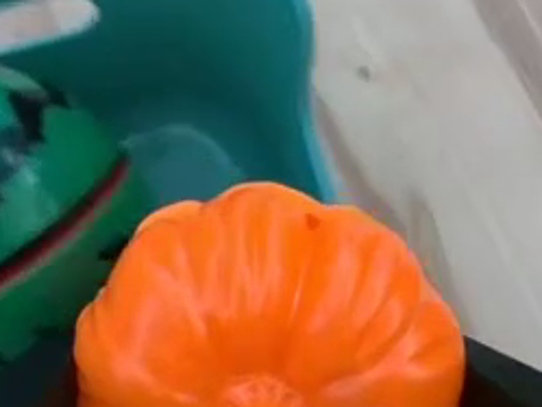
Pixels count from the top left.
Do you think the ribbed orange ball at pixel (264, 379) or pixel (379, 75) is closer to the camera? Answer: ribbed orange ball at pixel (264, 379)
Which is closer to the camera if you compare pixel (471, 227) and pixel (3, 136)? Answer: pixel (3, 136)
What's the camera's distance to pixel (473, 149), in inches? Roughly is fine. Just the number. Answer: 7
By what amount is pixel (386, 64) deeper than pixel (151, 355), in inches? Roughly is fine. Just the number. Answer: 3
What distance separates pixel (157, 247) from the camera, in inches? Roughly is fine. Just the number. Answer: 3
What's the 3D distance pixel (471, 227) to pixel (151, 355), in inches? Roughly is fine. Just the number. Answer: 4
